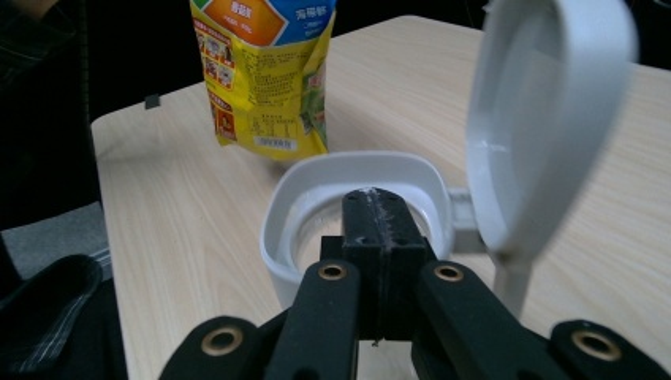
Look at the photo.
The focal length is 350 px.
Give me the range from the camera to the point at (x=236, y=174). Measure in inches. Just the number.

13.7

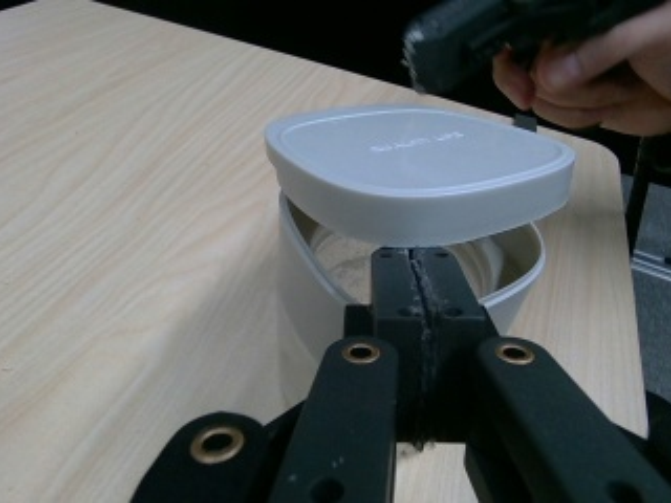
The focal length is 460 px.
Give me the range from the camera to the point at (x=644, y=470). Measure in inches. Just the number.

1.8

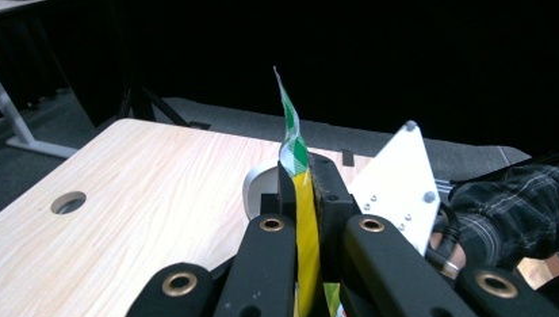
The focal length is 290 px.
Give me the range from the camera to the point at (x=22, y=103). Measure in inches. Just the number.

74.5

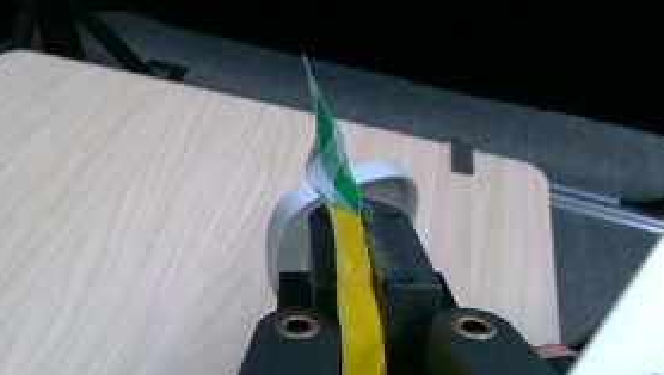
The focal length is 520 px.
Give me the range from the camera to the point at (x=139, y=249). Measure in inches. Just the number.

15.8

